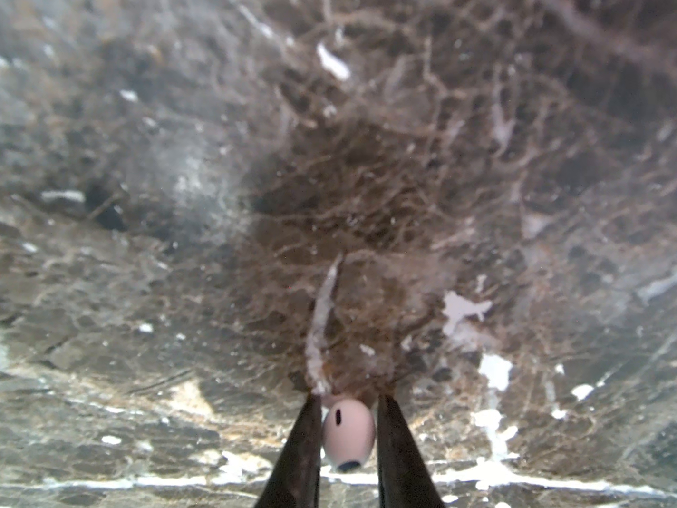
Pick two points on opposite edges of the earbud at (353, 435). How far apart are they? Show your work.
Real size: about 1.4 cm
Edge pixels: (323, 435), (374, 435)
Apparent size = 374 - 323 = 51 px
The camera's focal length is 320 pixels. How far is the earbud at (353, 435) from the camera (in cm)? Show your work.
Distance from the camera = focal length * real size / apparent size = 320 * 1.4 / 51 = 8.8 cm
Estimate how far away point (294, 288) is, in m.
0.074
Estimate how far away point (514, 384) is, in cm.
9.1
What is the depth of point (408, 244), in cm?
6.9
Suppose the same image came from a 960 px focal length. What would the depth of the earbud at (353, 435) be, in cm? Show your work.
Distance from the camera = focal length * real size / apparent size = 960 * 1.4 / 51 = 26.4 cm
